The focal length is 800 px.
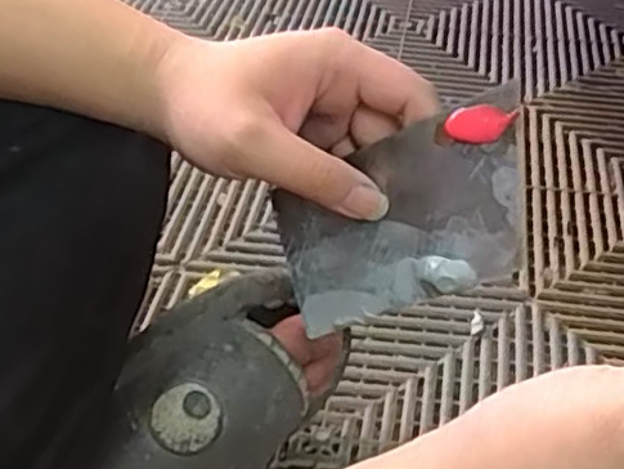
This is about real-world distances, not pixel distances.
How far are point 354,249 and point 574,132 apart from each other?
1.639 ft

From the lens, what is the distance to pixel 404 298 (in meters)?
0.353

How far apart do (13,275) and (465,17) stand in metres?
0.760

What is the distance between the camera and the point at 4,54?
37.5 cm

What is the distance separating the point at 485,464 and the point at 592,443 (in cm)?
3.0

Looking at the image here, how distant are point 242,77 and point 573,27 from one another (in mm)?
725

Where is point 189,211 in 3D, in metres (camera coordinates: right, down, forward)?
(-0.105, -0.021, 0.739)

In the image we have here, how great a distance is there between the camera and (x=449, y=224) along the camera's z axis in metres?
0.341

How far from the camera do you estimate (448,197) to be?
1.124 ft

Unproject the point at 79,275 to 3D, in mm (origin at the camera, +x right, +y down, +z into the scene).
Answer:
(-109, 19, 402)

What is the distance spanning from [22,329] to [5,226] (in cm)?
4.8

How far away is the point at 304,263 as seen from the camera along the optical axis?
38.5 centimetres

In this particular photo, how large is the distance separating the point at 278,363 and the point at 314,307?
0.289 feet

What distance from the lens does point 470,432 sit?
0.665ft

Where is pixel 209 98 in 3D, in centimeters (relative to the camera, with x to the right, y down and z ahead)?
(-4.3, -5.9, 35.4)

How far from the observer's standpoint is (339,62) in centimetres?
35.0

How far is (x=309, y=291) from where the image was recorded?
15.16 inches

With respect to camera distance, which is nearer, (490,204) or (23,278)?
(490,204)

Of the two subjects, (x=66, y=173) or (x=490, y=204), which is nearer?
(x=490, y=204)

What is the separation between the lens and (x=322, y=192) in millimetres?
351
